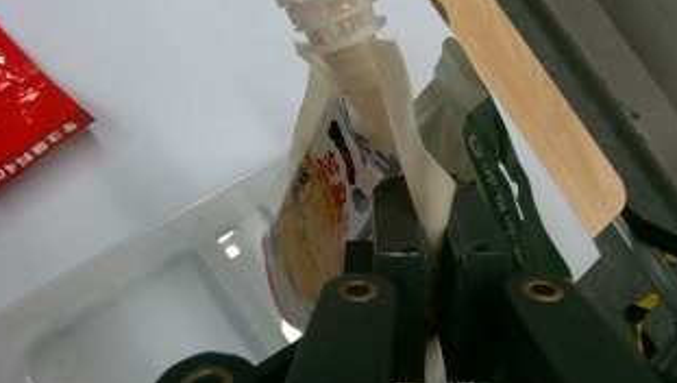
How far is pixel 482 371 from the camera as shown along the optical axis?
8.0 centimetres

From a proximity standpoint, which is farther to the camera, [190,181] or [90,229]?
[190,181]

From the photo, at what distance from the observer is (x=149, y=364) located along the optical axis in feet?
0.871

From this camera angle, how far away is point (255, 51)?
33.4 cm

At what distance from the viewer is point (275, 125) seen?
323 mm

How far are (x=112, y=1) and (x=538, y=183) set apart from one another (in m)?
0.337

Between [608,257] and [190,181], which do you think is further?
[608,257]

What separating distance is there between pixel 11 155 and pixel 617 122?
1.394m

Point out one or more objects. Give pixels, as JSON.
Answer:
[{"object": "white spouted pouch", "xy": [355, 162]}, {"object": "clear plastic bin", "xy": [105, 325]}]

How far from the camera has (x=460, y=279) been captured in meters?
0.077

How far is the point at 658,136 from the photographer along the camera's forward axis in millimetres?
1290

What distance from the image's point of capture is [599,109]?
4.119 ft

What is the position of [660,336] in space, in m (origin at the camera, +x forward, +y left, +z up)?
(1.093, -0.793, -0.357)

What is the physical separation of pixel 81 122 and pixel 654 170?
141.8 centimetres

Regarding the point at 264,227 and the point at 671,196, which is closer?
the point at 264,227

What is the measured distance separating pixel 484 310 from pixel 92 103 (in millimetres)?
287

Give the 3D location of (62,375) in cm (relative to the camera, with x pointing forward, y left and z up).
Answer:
(25.3, 14.0, -9.4)

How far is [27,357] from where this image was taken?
0.252 metres
